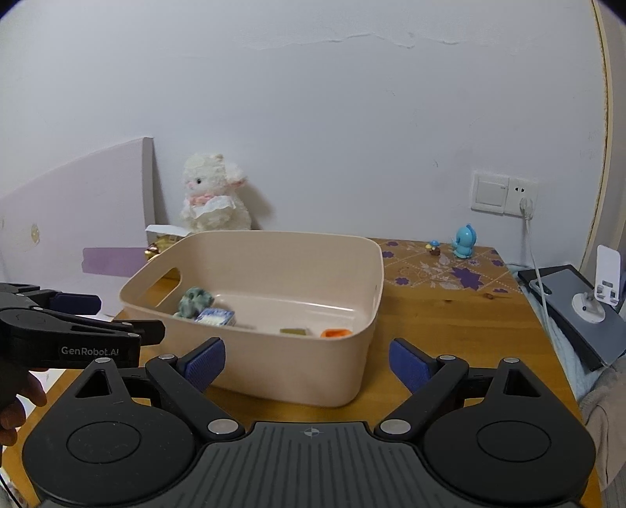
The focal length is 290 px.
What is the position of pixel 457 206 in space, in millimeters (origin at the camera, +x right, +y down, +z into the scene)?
(325, -154, 590)

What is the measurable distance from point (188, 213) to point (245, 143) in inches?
8.12

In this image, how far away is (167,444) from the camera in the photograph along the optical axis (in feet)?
0.156

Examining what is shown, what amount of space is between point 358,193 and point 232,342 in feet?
1.579

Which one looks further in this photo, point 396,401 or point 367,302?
point 367,302

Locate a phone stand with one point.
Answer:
(594,301)

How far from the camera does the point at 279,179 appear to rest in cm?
64.6

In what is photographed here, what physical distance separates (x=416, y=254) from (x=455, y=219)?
0.447 feet

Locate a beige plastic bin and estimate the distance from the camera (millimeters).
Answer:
(297, 367), 250 millimeters

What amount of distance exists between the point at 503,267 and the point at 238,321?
53.7 cm

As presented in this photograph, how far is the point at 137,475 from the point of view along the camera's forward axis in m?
0.037

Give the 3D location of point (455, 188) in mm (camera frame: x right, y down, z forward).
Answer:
(314, -190, 573)

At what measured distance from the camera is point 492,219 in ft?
1.911

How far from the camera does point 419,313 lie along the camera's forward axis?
428 millimetres

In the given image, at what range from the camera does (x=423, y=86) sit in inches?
18.70

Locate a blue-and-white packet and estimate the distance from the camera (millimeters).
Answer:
(215, 317), 351 millimeters

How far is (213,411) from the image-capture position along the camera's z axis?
0.063m

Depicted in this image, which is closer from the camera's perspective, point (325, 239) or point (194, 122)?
point (325, 239)

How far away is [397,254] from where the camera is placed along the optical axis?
1.947 ft

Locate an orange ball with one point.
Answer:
(336, 333)

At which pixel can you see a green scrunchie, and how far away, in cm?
(194, 299), 39.0 cm

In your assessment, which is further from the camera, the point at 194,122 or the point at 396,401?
the point at 194,122

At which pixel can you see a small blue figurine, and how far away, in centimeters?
(463, 241), 55.0 centimeters
